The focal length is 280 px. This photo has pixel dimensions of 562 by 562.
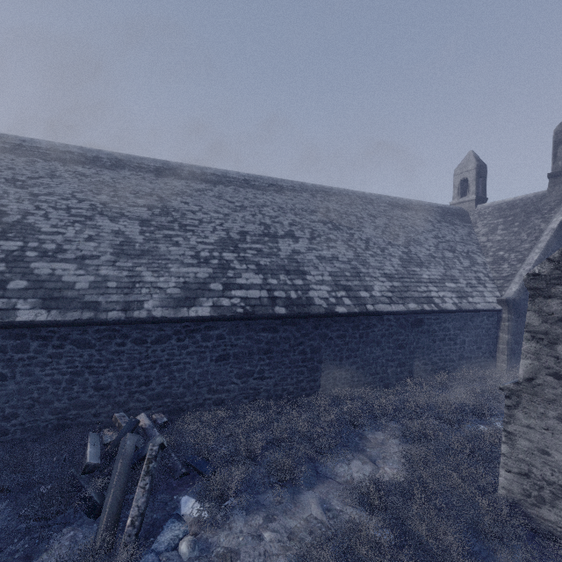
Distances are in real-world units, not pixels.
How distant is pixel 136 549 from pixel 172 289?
16.9 ft

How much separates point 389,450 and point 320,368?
2.86 m

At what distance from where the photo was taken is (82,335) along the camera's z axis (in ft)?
21.0

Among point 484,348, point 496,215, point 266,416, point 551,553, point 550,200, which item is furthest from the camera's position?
point 496,215

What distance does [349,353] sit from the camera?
9.10 meters

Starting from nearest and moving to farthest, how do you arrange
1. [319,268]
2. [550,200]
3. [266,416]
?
[266,416] → [319,268] → [550,200]

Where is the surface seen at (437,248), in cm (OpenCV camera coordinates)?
(782, -164, 1402)

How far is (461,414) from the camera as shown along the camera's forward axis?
25.0 ft

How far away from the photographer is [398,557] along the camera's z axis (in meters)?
3.61

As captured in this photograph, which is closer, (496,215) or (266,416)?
(266,416)

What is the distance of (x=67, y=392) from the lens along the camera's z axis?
632 centimetres

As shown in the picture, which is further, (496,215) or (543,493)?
(496,215)

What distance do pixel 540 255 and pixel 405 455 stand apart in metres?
12.0

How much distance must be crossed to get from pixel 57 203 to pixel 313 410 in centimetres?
1014

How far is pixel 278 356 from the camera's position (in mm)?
8188

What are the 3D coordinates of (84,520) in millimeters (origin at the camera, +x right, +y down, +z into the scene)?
(-3088, 3766, 4422)

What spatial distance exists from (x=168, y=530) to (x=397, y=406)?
6.28m

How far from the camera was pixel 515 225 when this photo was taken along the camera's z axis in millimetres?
15172

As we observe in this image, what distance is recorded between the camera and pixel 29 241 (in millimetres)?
7434

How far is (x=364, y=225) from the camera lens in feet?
45.0

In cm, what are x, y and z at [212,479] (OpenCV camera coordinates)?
(-122, 356, 505)

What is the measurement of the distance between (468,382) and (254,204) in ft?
36.8

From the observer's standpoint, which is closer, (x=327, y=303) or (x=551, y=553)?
(x=551, y=553)
